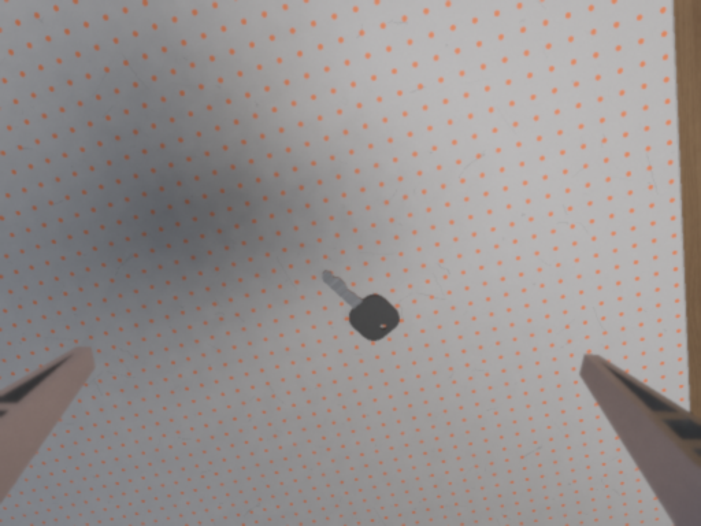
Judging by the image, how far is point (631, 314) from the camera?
27.6 centimetres

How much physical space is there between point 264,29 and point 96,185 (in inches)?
4.76

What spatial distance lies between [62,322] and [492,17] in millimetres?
289

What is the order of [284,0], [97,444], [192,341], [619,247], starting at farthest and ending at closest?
[97,444], [192,341], [619,247], [284,0]

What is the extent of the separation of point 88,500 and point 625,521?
15.12 inches

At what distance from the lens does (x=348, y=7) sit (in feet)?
0.72

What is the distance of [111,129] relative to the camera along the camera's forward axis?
0.797ft

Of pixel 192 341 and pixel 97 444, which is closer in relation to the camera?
pixel 192 341

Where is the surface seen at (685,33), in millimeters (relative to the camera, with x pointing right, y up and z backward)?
(547, 375, -781)

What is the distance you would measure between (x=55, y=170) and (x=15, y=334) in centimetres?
11.2

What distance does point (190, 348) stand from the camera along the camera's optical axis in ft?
0.96

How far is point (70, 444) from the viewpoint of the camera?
0.33 m

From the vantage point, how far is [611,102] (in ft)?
0.76

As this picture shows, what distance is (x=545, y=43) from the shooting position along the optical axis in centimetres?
22.3

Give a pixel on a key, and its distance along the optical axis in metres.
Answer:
[366,310], 0.276 metres

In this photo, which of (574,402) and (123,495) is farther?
(123,495)

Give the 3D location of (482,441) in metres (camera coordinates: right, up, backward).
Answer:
(0.087, -0.118, -0.315)

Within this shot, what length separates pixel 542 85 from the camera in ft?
0.76
